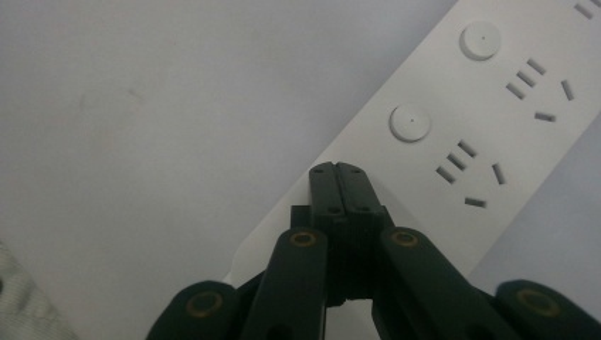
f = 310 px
- For this image, determine the depth of the round button @ [481, 36]. Answer in m. Return JSON.
- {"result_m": 0.113}
- Could you tell me the width of the round button @ [481, 36] in m? Return JSON.
- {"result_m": 0.015}
